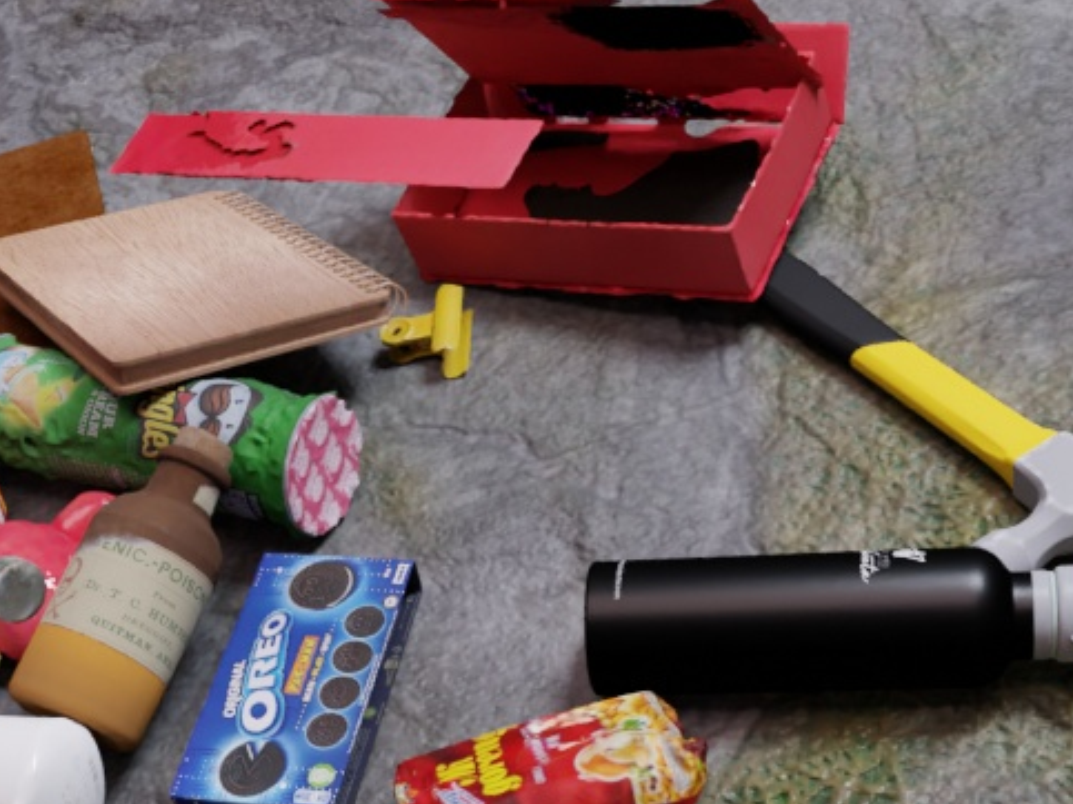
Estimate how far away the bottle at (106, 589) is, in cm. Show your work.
Opposite edges: (209, 432), (70, 719)
Real span ≈ 15.3 cm
Span in pixels = √((209 − 70)² + (719 − 432)²) = 319 px
Focal length ≈ 2040 px
Depth = focal length × real span / span in pixels = 2040 × 15.3 / 319 = 97.8 cm
